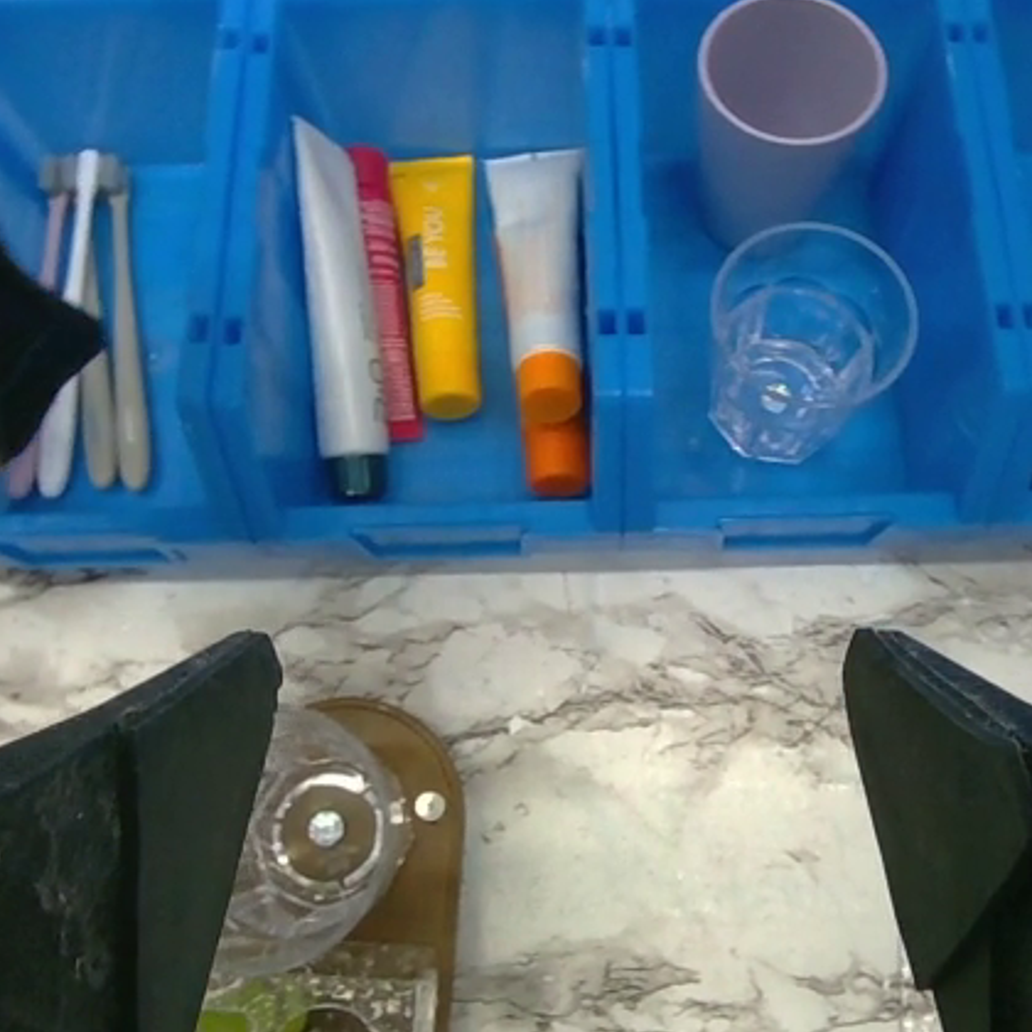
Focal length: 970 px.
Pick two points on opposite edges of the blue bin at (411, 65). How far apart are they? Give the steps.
True span ~ 14.9 cm
Edge pixels: (227, 264), (615, 264)
Span in the image = 615 - 227 = 388 px
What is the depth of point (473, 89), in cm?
46.1
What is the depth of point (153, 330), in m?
0.48
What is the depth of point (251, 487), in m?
0.38
